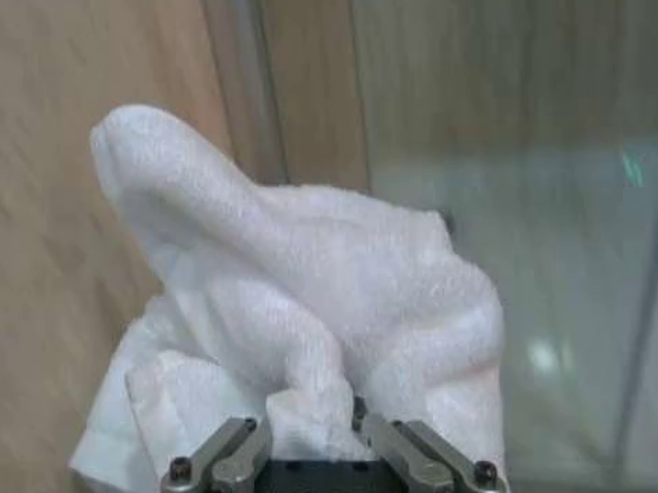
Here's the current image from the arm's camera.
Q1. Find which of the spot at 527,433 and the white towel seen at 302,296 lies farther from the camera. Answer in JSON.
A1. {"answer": "spot at 527,433"}

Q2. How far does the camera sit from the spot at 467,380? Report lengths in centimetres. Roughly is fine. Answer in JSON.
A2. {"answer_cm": 22}

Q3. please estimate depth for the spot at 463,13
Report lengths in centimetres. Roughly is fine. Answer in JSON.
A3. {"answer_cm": 41}

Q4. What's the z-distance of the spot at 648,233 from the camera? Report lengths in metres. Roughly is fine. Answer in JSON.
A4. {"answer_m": 0.45}

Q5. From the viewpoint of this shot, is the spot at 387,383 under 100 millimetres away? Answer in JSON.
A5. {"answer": false}

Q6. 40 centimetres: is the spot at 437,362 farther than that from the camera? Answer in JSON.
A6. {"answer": false}

